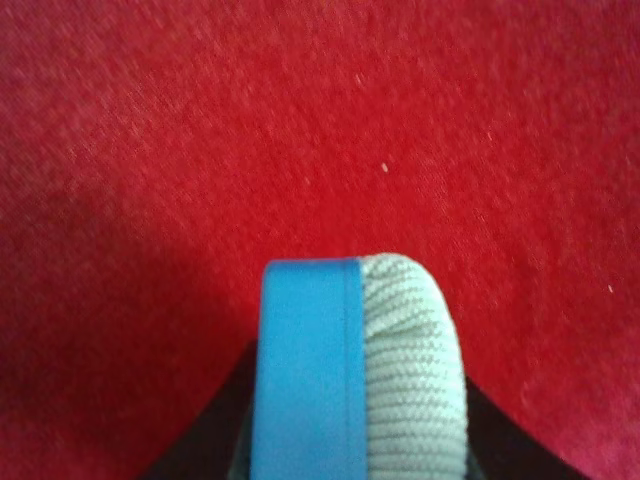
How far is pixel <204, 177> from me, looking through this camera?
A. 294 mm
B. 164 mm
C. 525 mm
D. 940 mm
B. 164 mm
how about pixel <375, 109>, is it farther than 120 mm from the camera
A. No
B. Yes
B. Yes
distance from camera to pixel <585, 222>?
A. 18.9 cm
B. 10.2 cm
A. 18.9 cm
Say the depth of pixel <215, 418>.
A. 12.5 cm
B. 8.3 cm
B. 8.3 cm
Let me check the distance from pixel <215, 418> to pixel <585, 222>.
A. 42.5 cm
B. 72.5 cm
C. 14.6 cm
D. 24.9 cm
C. 14.6 cm
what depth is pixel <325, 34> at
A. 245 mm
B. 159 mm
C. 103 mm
B. 159 mm
